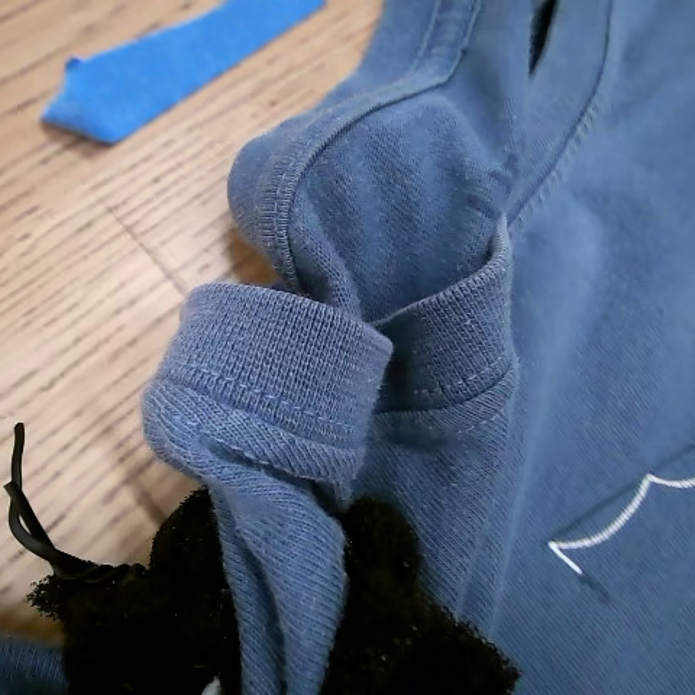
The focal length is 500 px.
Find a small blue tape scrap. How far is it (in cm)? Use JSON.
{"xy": [181, 65], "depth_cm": 10.7}
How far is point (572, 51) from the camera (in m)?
0.11
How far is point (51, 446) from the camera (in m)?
0.09
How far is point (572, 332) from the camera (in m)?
0.10
